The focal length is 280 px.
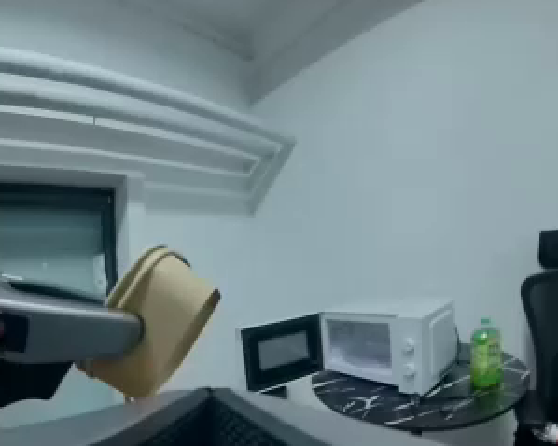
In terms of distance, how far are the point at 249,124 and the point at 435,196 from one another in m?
1.10

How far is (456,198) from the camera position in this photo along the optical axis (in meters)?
1.34

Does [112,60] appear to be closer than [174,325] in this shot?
No

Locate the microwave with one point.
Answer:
[389, 338]

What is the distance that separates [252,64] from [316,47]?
72.3 centimetres

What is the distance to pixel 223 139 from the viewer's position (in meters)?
1.77

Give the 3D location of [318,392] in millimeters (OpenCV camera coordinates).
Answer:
(155, 577, 887)

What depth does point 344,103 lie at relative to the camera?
177.0 centimetres

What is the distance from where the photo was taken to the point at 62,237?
1415 millimetres

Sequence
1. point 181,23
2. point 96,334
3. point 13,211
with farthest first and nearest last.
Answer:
1. point 181,23
2. point 13,211
3. point 96,334

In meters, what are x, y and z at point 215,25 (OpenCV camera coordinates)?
(-0.490, -1.790, 2.236)

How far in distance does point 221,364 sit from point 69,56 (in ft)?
7.58

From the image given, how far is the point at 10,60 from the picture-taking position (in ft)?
2.37

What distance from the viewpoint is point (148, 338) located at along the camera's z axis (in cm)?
15.0

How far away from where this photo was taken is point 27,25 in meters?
1.13

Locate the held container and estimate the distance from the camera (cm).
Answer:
(163,297), 15.9 cm

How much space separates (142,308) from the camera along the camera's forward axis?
15.3 cm

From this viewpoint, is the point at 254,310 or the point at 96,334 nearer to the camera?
the point at 96,334

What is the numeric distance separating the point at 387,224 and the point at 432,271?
0.34 metres
